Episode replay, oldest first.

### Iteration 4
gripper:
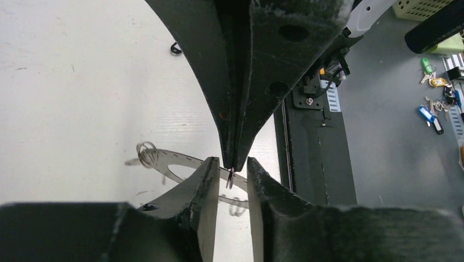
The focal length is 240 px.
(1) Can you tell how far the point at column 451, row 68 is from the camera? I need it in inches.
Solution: Around 25 inches.
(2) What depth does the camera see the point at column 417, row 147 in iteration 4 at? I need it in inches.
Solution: Around 21 inches.
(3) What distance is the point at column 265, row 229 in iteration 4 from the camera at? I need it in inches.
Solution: Around 3 inches.

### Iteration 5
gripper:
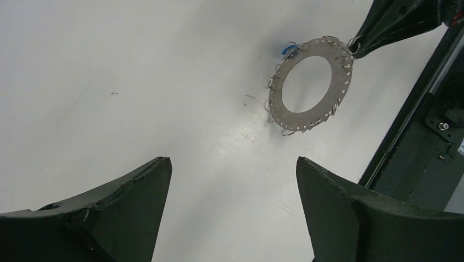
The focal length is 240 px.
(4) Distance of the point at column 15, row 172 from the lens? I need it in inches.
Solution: Around 14 inches.
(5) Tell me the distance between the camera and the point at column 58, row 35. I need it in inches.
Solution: Around 15 inches.
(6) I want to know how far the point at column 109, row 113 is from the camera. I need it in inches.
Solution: Around 14 inches.
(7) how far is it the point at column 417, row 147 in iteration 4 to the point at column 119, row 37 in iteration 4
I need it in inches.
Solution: Around 26 inches.
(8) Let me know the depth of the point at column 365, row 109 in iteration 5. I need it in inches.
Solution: Around 16 inches.
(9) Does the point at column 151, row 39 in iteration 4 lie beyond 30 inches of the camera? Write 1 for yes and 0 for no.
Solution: 0
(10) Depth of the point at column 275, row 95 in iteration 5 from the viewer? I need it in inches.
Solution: Around 15 inches.
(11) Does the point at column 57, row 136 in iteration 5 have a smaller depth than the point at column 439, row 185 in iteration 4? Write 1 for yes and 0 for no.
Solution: 1
